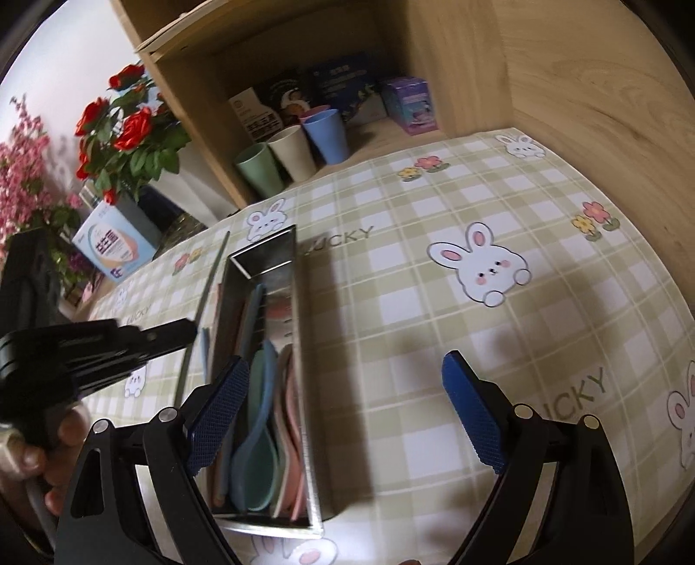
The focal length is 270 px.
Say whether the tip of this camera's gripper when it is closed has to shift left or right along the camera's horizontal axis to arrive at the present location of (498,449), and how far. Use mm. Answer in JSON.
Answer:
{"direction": "right", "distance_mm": 45}

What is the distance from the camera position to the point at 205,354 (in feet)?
0.90

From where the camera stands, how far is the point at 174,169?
33.1 cm

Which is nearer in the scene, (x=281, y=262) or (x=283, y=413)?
(x=283, y=413)

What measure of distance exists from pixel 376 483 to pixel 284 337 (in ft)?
0.51

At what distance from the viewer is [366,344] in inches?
8.52

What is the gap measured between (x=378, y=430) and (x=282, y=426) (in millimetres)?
69

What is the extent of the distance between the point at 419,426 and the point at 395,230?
20.3 centimetres

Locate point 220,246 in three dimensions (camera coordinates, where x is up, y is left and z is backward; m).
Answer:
(0.072, 0.205, -0.416)

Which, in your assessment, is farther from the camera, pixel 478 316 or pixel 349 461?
pixel 478 316

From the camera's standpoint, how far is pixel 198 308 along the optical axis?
1.098 ft

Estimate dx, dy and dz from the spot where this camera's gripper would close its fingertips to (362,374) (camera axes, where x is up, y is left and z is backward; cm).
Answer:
(-3.0, -1.4, -7.2)

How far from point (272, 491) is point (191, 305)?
0.29 meters

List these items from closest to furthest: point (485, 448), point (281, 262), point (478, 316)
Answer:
1. point (485, 448)
2. point (478, 316)
3. point (281, 262)

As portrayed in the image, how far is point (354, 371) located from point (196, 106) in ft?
1.59

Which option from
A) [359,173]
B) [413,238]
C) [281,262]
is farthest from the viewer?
[359,173]

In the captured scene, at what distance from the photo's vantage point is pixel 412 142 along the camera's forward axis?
0.46 m

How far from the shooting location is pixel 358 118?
0.60 meters

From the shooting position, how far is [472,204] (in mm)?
272

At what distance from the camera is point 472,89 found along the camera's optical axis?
31.9 cm

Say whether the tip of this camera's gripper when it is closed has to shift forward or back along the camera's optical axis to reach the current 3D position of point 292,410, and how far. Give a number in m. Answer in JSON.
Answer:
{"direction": "forward", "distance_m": 0.052}

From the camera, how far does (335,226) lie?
0.33m

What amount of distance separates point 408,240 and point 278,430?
216 millimetres

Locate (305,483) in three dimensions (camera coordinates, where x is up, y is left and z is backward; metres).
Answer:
(-0.118, 0.023, -0.130)

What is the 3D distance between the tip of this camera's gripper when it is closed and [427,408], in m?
0.08

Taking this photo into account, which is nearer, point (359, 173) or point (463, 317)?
point (463, 317)

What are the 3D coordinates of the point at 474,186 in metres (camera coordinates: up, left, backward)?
(0.128, -0.165, -0.290)
